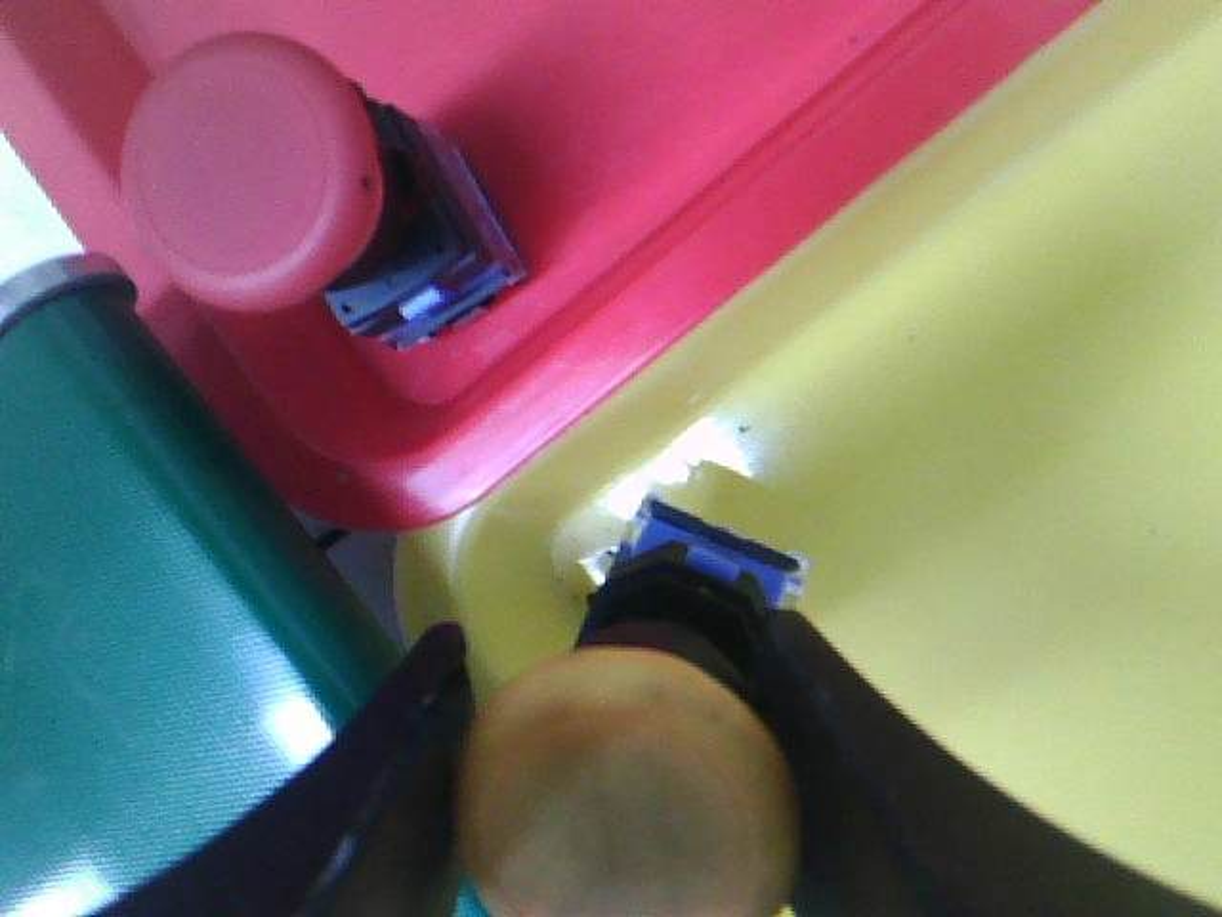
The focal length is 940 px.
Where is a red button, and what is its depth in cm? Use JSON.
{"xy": [252, 176], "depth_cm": 13.2}
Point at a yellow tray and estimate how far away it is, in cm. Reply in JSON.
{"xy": [957, 405], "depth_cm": 19.2}
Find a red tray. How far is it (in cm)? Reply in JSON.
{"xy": [659, 148], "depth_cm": 19.7}
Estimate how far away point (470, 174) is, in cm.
19.9
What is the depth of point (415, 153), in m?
0.165
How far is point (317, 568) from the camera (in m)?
0.157
